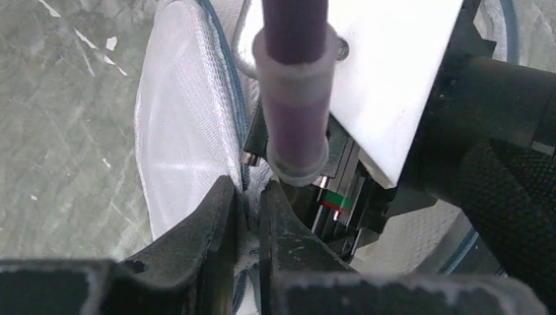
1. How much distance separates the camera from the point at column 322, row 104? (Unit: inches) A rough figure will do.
3 inches.
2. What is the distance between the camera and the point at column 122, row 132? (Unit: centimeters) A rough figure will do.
27 centimeters.
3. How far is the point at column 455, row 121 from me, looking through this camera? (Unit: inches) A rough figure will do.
6 inches.
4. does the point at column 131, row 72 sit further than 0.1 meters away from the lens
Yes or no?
Yes.
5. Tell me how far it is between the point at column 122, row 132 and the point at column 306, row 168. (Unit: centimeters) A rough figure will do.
19 centimeters.
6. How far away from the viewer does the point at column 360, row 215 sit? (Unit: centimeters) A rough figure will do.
15 centimeters.
